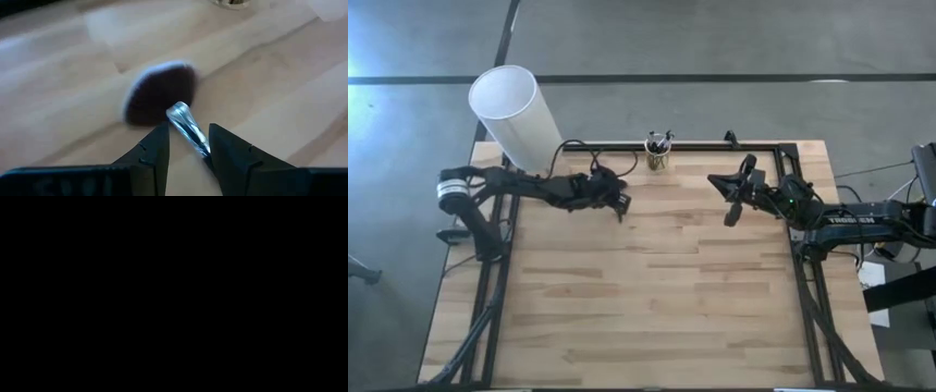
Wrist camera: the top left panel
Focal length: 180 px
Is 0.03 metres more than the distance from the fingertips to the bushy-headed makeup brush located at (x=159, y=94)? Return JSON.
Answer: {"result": false}
